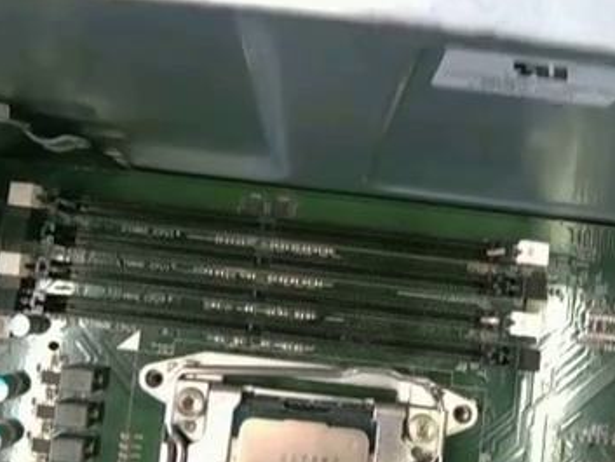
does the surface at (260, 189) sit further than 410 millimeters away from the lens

No.

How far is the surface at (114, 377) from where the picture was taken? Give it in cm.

21.1 centimeters.

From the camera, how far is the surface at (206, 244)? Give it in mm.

214 millimeters.

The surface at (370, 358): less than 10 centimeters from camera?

No.

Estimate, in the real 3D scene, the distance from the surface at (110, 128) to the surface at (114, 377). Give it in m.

0.077 meters.

